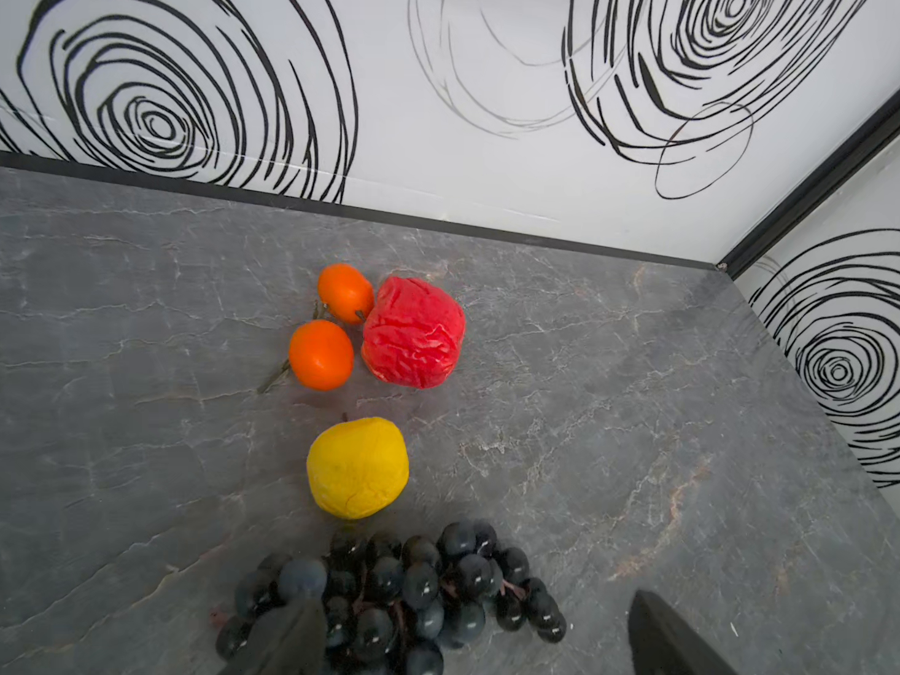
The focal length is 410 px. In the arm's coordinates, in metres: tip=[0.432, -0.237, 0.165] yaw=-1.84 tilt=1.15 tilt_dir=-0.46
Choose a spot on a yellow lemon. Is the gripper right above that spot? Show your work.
Yellow lemon: at (357, 459)
Going straight down, the gripper lands at: (381, 649)
Offset right in the image ~ -0.023 m
Offset up in the image ~ 0.079 m
Image right, in the arm's axes = (cos(yaw), sin(yaw)) = (cos(-1.84), sin(-1.84)) = (-0.266, -0.964)
Image up, in the arm's axes = (-sin(yaw), cos(yaw)) = (0.964, -0.266)
Move = offset right * image right + offset up * image up = -0.023 * (-0.266, -0.964) + 0.079 * (0.964, -0.266) = (0.082, 0.001) m
Target = tip + move = (0.432, -0.237) + (0.082, 0.001) = (0.514, -0.236) m
Distance to move = sqrt(0.082**2 + 0.001**2) = 0.082 m
Lined up (within 0.02 m)? 0.082 >= 0.02, so no
